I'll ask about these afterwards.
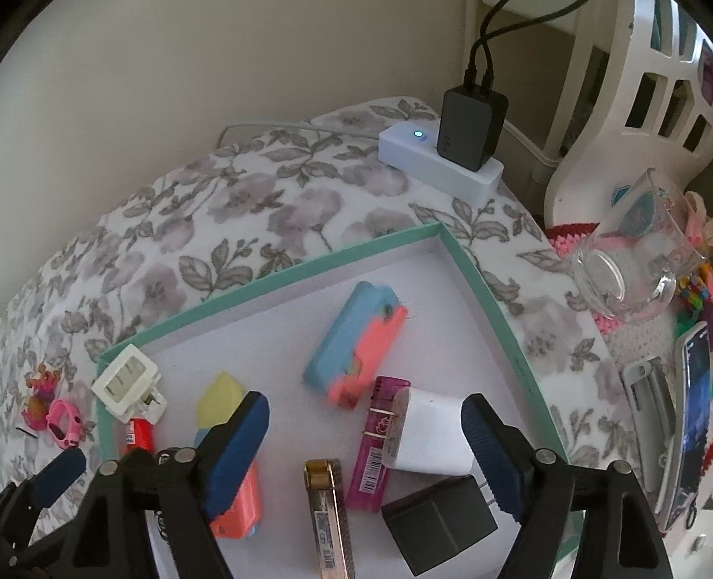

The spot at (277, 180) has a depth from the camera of 0.28m.
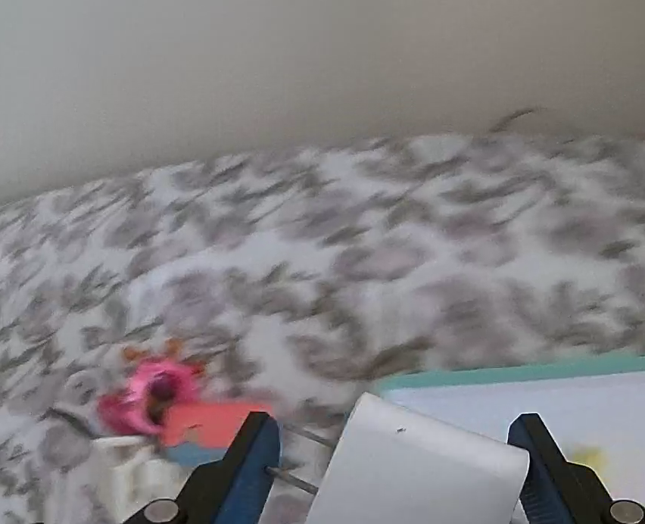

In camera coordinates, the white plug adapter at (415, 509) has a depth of 0.08m.
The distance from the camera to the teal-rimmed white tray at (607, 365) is 0.23m.
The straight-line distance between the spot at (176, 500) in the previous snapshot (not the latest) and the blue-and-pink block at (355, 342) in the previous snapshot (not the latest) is 0.13m.
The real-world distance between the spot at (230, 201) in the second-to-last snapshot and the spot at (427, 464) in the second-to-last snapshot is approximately 0.28m.
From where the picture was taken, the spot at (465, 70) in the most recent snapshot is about 0.41m away.
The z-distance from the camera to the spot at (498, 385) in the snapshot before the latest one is 0.16m.
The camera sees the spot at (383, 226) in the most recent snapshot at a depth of 0.37m.
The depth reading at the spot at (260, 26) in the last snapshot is 0.42m.
